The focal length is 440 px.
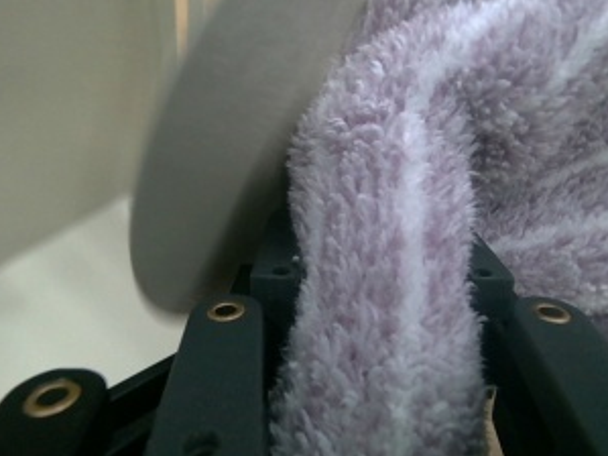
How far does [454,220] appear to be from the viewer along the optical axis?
3.04 inches

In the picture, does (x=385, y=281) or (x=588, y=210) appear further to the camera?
(x=588, y=210)

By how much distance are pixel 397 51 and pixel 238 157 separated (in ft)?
0.12

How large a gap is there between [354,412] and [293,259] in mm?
30

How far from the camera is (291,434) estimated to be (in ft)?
0.22

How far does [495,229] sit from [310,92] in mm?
55

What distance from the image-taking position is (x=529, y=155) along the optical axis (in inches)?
3.78

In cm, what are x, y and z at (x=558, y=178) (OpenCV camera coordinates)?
(5.9, -1.2, 10.0)

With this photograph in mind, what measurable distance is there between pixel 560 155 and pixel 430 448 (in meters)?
0.07

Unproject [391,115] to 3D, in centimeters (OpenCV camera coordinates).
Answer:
(1.6, -2.1, 8.1)

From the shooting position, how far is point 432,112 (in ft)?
0.27

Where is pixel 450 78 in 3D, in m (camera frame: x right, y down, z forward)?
(0.029, -0.030, 0.086)

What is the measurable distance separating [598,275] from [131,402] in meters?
0.10

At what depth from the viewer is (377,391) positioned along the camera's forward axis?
0.06 meters

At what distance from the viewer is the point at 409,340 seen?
67 mm

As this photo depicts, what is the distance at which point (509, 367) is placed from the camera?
7.0cm

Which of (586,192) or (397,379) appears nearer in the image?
(397,379)

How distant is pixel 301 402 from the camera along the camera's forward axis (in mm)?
68

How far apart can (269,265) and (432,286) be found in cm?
2.9

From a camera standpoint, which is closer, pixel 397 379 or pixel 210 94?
pixel 397 379

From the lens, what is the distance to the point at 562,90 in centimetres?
9.1
